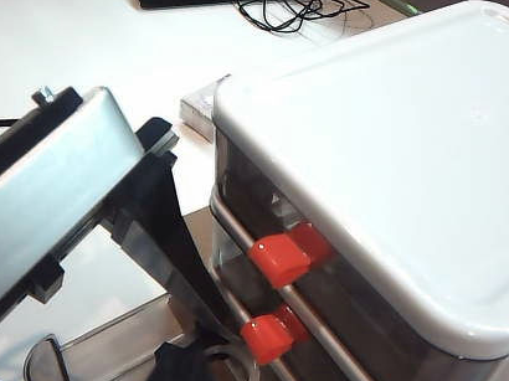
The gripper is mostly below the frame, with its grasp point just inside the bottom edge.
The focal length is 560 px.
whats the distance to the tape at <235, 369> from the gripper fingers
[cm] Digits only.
20.3
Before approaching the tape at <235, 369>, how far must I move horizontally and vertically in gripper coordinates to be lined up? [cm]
0.4 right; 16.0 down
